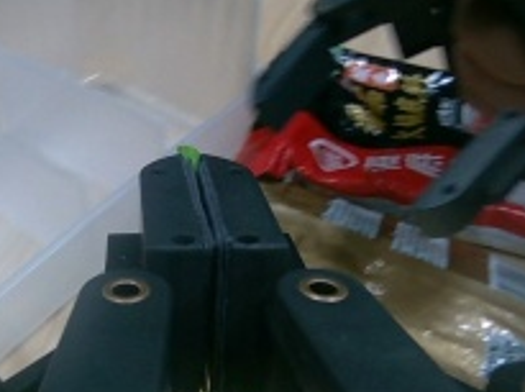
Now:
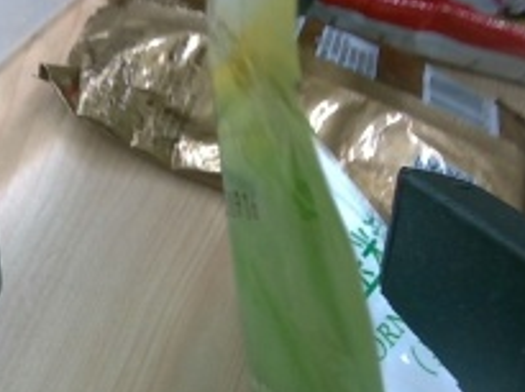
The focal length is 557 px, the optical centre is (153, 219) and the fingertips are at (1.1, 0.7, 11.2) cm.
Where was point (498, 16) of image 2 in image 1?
out of view
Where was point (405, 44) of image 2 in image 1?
[470, 236]
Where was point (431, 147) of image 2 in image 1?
[502, 326]
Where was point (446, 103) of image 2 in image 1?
[513, 289]
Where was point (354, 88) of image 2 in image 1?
[428, 275]
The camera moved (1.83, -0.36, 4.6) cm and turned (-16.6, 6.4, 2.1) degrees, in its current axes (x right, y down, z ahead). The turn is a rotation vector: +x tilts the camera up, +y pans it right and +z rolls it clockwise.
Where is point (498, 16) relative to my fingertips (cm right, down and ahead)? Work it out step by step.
Same point in image 1: out of view, so can't triangulate
Estimated depth ~ 21.5 cm
Right of the camera ~ 13.5 cm
Down from the camera ~ -7.9 cm
From the fingertips = (right, down, depth) - fingertips = (13.5, -7.9, 21.5) - (1.1, 0.7, 11.2) = (12.4, -8.6, 10.3) cm
Would the fingertips close on that exact spot? no
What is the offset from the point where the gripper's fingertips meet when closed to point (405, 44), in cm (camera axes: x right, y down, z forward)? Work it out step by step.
Same point in image 1: (470, 236)
Lens distortion: small, but the shift is too small to rely on once the turn is undone
Estimated depth ~ 22.9 cm
Right of the camera = (x - centre x) * depth / focal length = (405 - 153) * 22.9 / 557 = 10.4 cm
Down from the camera = (y - centre y) * depth / focal length = (44 - 219) * 22.9 / 557 = -7.2 cm
From the fingertips = (right, down, depth) - fingertips = (10.4, -7.2, 22.9) - (1.1, 0.7, 11.2) = (9.3, -7.9, 11.7) cm
Would the fingertips close on that exact spot? no
